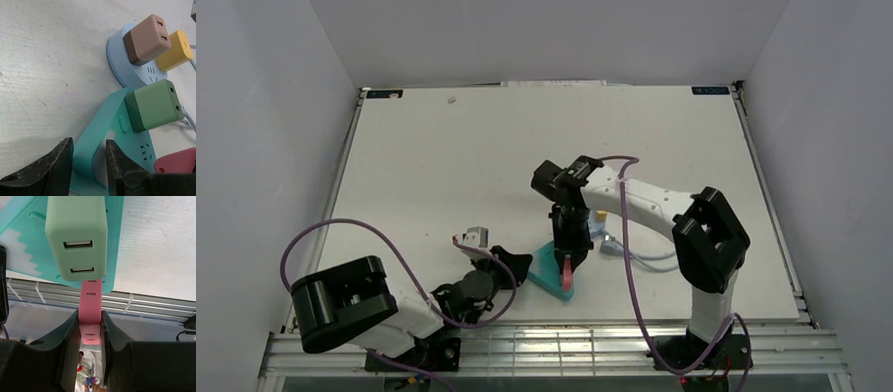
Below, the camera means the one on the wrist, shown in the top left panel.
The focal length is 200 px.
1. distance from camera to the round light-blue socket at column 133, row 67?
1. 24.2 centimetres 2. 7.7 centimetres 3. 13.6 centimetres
1
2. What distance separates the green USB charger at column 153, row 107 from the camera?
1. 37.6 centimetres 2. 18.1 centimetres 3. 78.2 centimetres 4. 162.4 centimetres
2
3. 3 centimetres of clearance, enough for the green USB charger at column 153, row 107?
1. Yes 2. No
2
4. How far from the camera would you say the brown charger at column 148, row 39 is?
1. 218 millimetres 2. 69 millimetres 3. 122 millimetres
1
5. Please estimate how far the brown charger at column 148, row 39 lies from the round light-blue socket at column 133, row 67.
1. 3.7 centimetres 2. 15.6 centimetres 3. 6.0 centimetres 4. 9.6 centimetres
1
